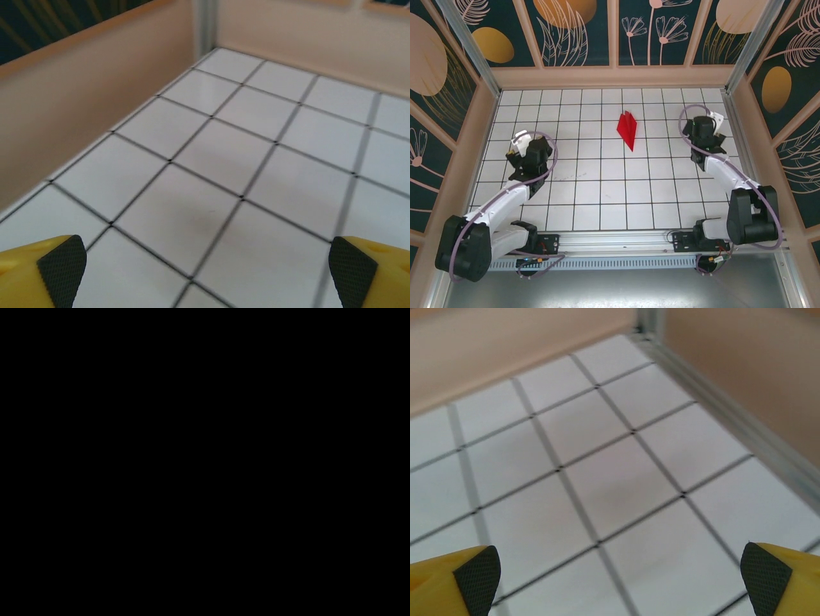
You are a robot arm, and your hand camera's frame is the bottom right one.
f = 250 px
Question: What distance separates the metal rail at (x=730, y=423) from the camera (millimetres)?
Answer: 308 mm

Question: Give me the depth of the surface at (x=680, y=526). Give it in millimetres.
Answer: 246 mm

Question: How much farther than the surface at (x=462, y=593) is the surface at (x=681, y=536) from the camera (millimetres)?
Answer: 168 mm

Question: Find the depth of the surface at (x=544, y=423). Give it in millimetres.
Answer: 337 mm

